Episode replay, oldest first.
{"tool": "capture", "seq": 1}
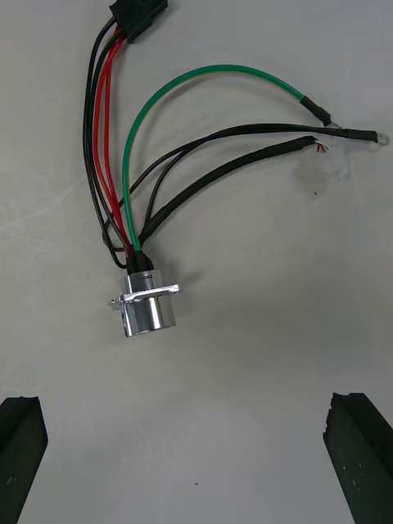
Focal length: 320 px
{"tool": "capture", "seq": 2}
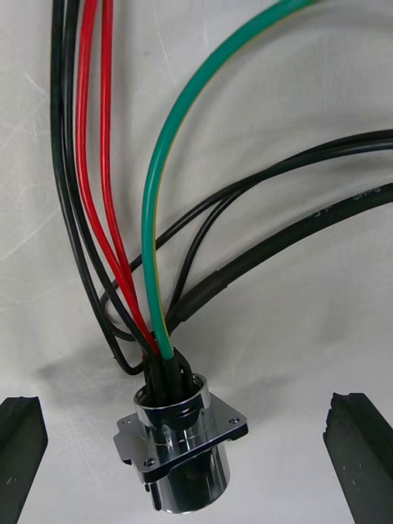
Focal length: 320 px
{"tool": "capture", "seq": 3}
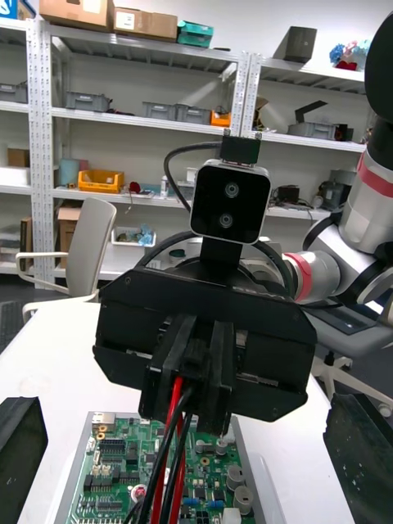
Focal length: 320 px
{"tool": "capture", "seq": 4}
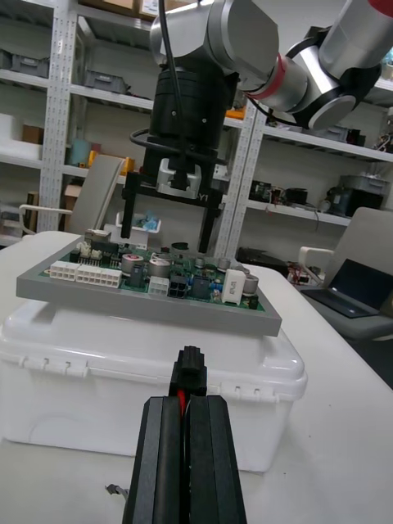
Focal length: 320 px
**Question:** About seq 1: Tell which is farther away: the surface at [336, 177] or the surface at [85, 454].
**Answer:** The surface at [85, 454] lies farther out.

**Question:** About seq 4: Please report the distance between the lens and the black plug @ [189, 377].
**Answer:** I'd say 11.7 centimeters.

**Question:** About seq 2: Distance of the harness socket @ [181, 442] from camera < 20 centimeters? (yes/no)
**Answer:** Yes.

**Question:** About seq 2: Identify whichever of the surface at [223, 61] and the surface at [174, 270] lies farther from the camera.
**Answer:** Looks like the surface at [174, 270].

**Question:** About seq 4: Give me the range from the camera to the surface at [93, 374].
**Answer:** Roughly 24.2 centimeters from the viewpoint.

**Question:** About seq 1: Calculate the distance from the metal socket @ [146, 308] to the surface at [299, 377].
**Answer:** roughly 10.5 centimeters

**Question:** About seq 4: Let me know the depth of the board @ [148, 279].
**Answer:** It's 26.0 centimeters away.

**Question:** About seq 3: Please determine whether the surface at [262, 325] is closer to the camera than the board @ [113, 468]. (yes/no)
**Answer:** Yes.

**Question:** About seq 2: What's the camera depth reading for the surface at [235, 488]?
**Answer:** 13.9 centimeters from the camera.

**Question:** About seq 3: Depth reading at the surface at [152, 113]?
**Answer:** Approximately 249.4 centimeters.

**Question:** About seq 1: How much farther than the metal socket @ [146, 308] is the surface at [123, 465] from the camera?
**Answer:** Something like 4.8 centimeters.

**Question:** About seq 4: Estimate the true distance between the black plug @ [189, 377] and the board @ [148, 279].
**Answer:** Close to 14.9 centimeters.

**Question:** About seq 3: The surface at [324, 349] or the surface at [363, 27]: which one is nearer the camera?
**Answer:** That's the surface at [324, 349].

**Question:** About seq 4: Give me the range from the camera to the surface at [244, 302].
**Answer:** Estimated at 25.1 centimeters.

